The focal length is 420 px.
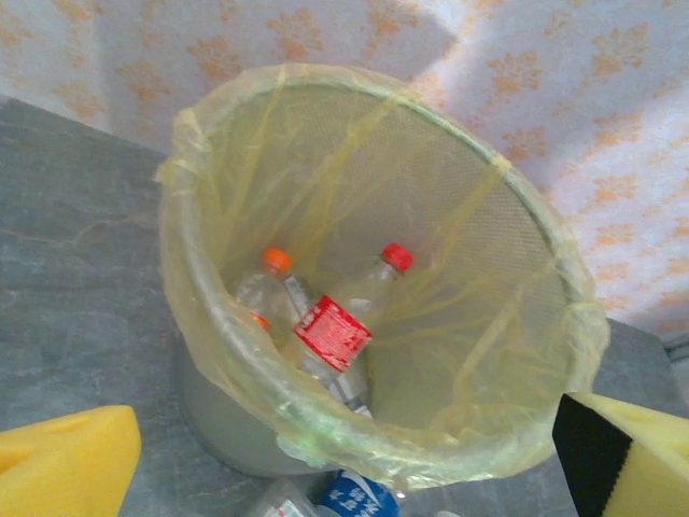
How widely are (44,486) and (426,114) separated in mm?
323

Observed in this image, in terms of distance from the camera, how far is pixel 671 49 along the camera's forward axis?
39.3 centimetres

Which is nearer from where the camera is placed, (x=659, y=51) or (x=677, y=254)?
(x=659, y=51)

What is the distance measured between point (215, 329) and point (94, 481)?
96 mm

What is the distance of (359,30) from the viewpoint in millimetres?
410

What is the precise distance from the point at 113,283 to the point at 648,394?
81.3cm

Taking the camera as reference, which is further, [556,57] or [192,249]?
[556,57]

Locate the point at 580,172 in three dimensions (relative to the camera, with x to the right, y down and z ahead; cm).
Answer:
(29.7, -10.6, 51.7)

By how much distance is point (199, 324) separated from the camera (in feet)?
0.612

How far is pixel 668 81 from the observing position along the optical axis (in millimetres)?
418

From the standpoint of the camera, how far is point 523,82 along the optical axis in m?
0.434

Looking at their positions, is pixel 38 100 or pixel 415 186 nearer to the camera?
pixel 415 186

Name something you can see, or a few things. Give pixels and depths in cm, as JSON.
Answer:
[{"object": "blue-label bottle", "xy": [350, 498], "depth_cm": 37.2}, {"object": "red label", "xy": [334, 334], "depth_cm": 37.3}, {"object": "yellow-green liner", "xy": [538, 355], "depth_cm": 26.5}]

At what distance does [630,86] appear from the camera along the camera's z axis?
1.396 feet

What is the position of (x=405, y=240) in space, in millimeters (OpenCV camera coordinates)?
(64, -18, 410)

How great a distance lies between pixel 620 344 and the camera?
2.411ft

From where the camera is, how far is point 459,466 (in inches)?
7.00

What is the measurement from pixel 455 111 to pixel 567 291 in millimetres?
265
